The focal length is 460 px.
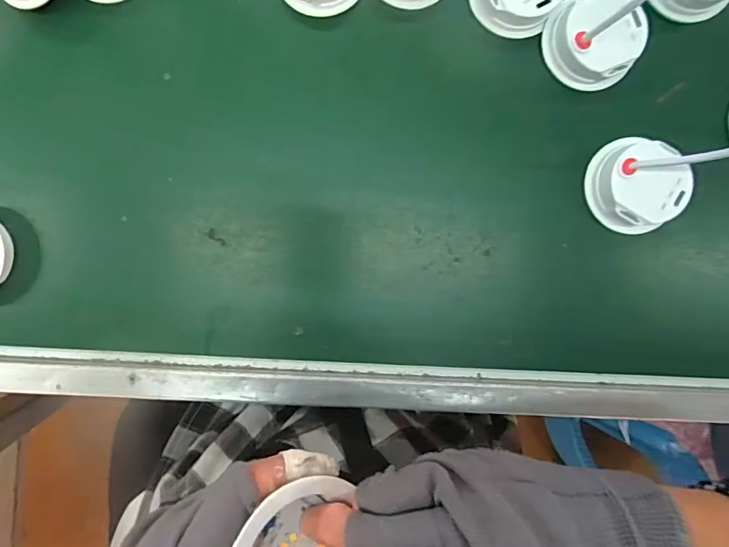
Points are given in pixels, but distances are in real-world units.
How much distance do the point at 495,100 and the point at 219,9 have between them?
229mm

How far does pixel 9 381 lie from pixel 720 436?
2.739 ft

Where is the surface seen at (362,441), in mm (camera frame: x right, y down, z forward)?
(-5, 134, 389)

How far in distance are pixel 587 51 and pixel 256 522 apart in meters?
0.364

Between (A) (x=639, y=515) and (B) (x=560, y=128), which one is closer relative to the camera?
(A) (x=639, y=515)

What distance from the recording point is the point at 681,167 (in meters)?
0.363

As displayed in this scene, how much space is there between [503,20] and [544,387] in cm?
27.4

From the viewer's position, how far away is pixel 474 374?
1.247 ft

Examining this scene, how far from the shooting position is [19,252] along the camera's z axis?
1.050 ft

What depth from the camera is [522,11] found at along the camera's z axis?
1.114 ft

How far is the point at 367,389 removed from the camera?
35.6cm

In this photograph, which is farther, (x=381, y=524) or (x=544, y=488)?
(x=544, y=488)

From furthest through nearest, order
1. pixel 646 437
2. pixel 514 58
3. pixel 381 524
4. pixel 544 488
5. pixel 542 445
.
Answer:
pixel 542 445 > pixel 646 437 > pixel 514 58 > pixel 544 488 > pixel 381 524

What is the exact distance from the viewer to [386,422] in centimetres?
40.2

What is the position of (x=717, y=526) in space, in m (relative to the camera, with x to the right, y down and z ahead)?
(0.142, 0.103, 0.220)

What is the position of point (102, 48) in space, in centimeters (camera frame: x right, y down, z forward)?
(-21.7, -18.7, 34.7)

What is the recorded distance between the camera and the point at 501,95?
14.84 inches

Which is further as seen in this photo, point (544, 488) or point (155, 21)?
point (155, 21)

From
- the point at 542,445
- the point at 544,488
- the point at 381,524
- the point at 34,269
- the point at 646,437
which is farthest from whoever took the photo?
the point at 542,445

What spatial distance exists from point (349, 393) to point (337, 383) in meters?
0.011

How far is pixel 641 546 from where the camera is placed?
7.74 inches

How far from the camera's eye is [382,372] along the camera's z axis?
36.7cm

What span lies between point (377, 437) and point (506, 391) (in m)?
0.108
